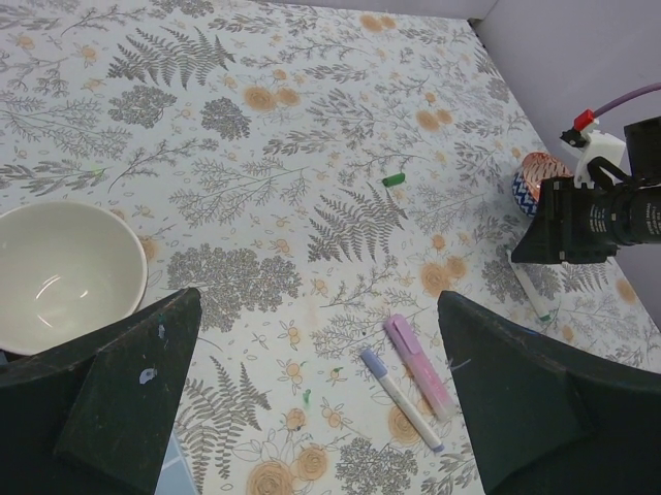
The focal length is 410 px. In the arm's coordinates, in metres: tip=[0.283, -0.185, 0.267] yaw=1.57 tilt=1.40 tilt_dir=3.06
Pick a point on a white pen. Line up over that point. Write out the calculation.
White pen: pixel (377, 368)
Where the gripper would land: (209, 397)
Error right in the picture ≈ 0.160 m
Error up in the picture ≈ 0.037 m
Picture right, in the arm's axes = (cos(yaw), sin(yaw)) = (cos(1.57), sin(1.57)) = (0.001, 1.000)
Picture up, in the arm's axes = (-sin(yaw), cos(yaw)) = (-1.000, 0.001)
Move = error right · picture right + error up · picture up = 0.160 · (0.001, 1.000) + 0.037 · (-1.000, 0.001) = (-0.037, 0.160) m
Goal = tip + move = (0.283, -0.185) + (-0.037, 0.160) = (0.246, -0.025) m
Distance to move = √((-0.037)² + 0.160²) = 0.164 m
Already lined up (within 0.02 m)? 0.164 ≥ 0.02, so no
